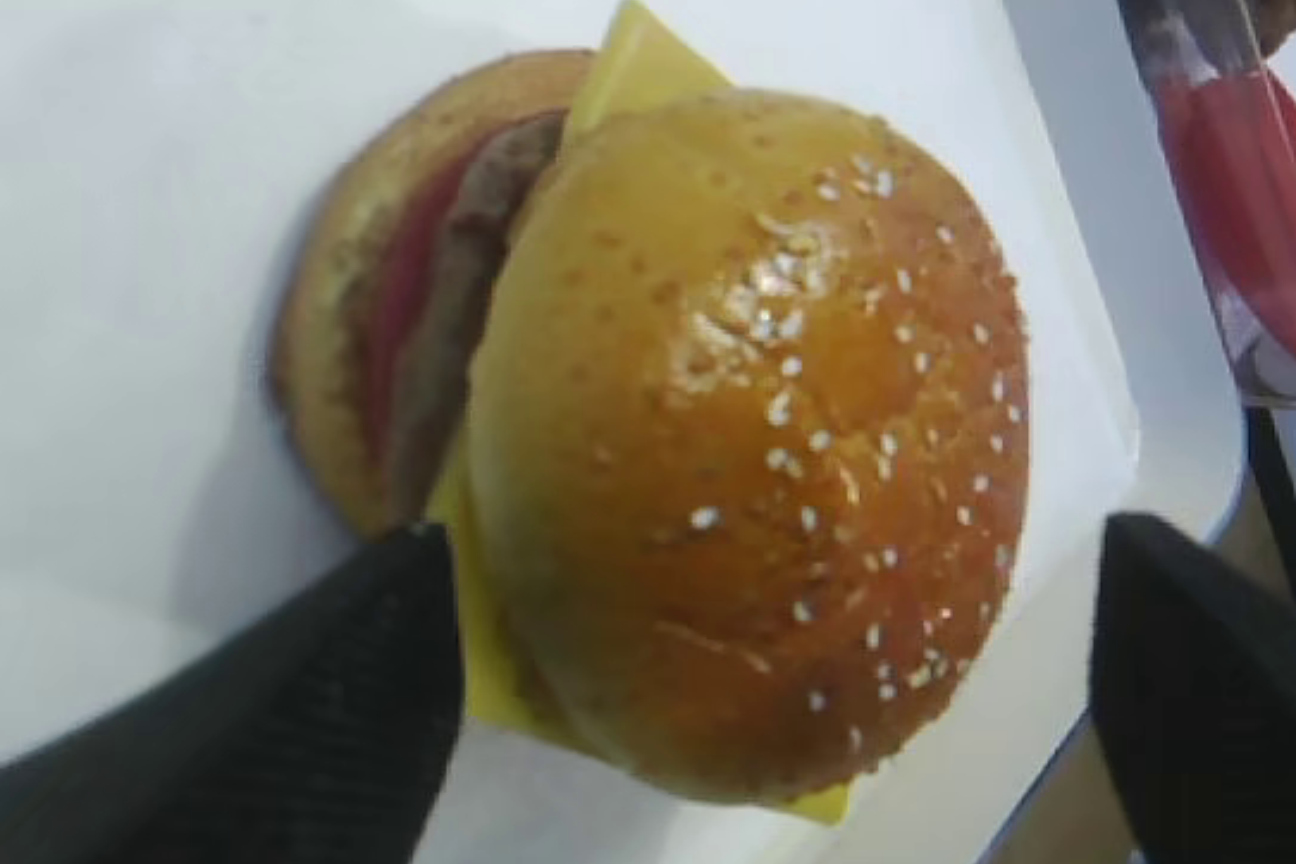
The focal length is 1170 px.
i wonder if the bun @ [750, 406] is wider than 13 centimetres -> No
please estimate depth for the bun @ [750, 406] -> Approximately 11.5 centimetres
